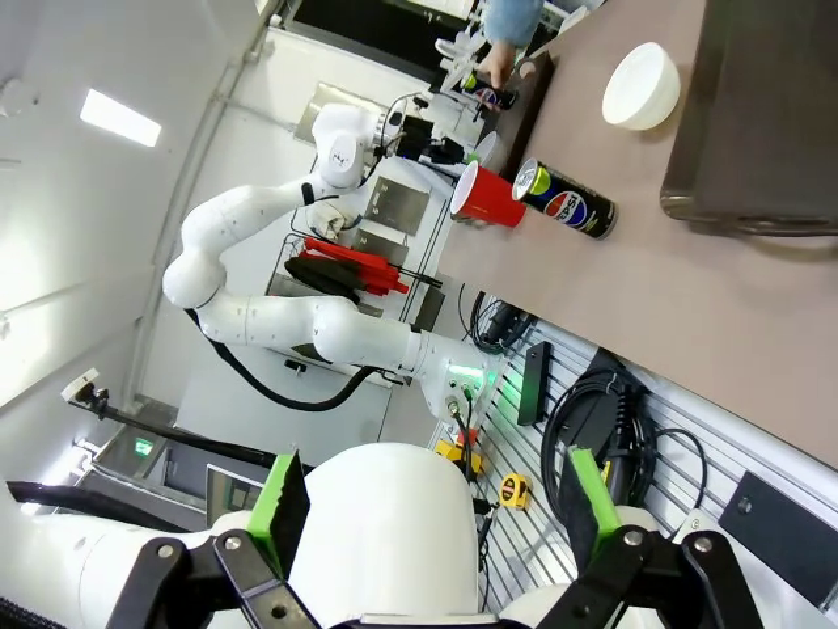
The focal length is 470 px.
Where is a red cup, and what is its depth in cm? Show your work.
Position in the image: (481, 197)
Edge pixels: (477, 219), (502, 179)
Apparent span = sqrt((502 - 477)^2 + (219 - 179)^2) = 47 px
Physical span: about 8.1 cm
Distance = focal length * physical span / apparent span = 470 * 8.1 / 47 = 81.0 cm
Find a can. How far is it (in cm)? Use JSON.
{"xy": [540, 186], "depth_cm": 47.6}
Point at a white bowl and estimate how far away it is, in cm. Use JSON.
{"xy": [644, 85], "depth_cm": 42.5}
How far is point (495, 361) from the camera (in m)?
1.014
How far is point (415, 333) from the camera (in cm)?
105.6
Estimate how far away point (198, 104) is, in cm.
351.0
